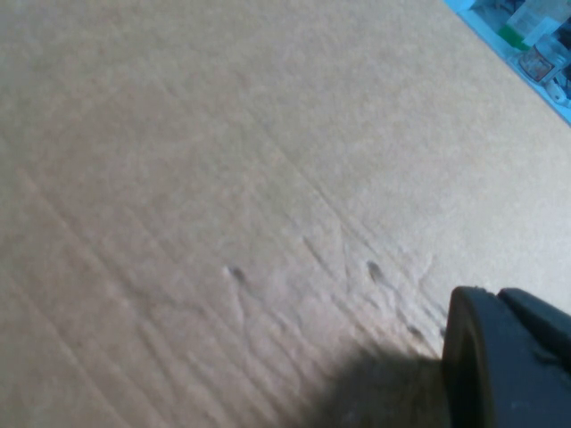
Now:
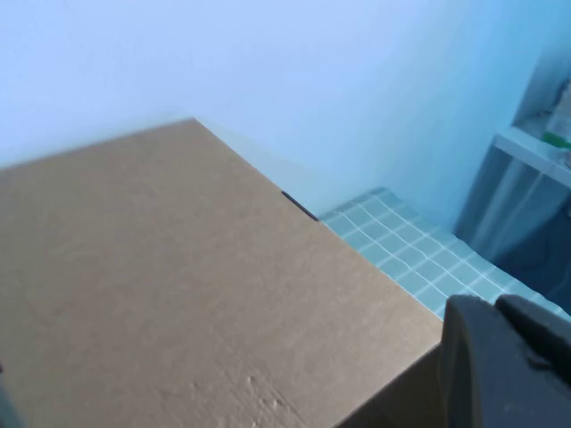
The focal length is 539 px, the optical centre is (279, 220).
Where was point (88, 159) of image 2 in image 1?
out of view
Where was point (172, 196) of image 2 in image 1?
out of view
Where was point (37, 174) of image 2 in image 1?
out of view
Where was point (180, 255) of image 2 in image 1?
out of view
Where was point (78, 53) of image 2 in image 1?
out of view
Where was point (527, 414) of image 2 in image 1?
on the gripper
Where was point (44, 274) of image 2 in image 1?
out of view
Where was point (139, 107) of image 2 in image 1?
out of view
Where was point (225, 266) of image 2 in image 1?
out of view
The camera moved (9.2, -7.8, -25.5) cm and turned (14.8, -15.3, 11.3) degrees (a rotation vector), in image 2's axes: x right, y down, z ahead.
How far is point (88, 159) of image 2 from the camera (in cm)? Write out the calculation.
Match in image 1: out of view, so can't triangulate
Depth ~ 55.4 cm
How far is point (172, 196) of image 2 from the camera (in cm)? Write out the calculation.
Match in image 1: out of view, so can't triangulate
Depth ~ 52.9 cm
